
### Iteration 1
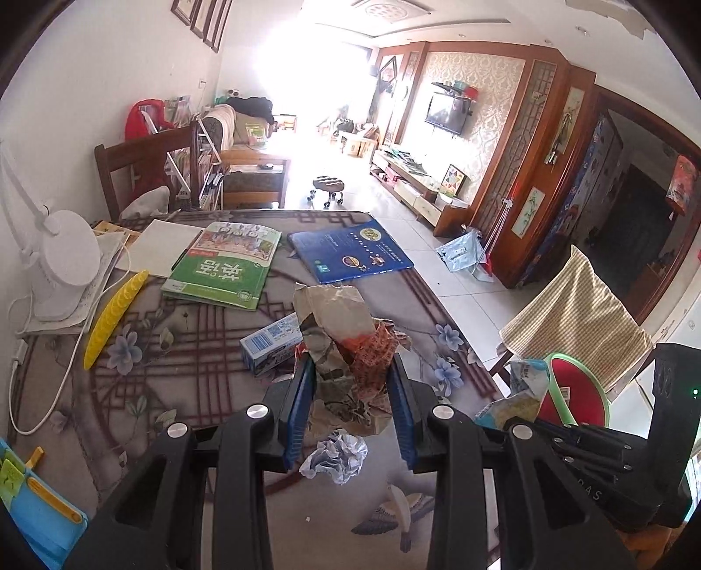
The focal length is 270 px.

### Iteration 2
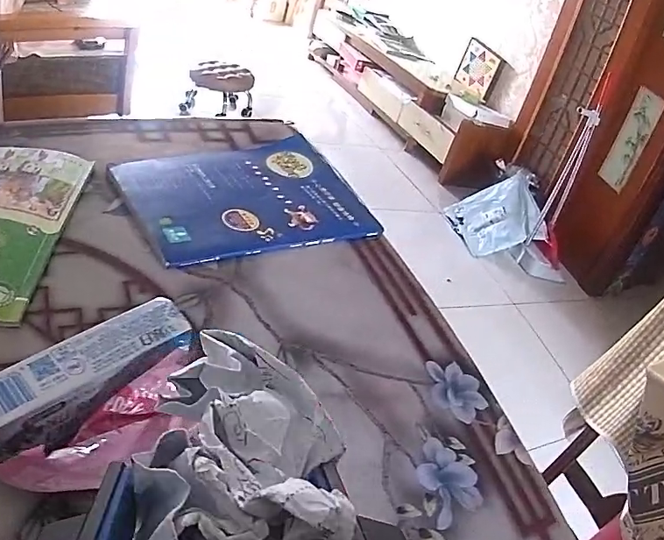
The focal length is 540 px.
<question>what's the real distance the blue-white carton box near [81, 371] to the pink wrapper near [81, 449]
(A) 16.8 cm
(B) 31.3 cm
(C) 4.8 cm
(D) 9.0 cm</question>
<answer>C</answer>
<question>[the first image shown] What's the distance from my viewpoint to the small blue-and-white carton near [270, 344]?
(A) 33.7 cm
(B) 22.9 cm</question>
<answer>A</answer>
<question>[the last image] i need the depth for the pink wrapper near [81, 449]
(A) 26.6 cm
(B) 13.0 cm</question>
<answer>A</answer>
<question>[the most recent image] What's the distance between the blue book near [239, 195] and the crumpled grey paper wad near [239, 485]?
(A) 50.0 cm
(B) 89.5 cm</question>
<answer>A</answer>
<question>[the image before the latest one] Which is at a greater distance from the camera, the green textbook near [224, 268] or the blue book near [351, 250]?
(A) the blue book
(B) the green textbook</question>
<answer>A</answer>
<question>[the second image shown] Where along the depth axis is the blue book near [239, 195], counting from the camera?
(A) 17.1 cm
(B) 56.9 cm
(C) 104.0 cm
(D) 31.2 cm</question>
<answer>B</answer>
